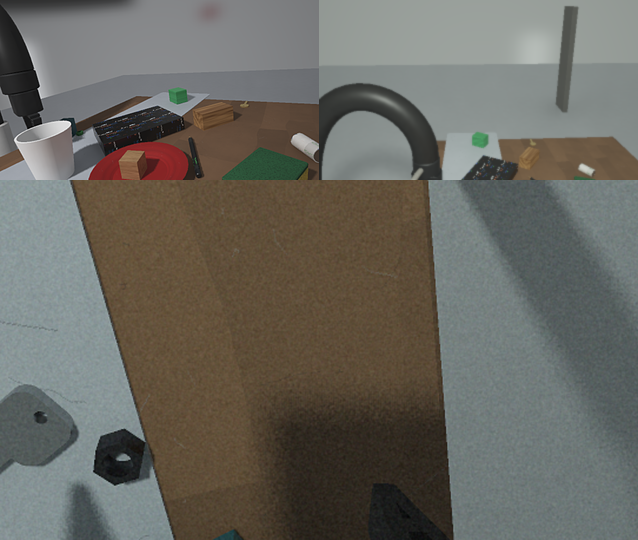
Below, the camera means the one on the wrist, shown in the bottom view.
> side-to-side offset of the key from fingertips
left by 4.8 centimetres
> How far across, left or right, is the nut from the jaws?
left by 2.2 centimetres
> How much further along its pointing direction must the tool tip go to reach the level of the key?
3.2 centimetres
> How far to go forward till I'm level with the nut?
3.4 centimetres
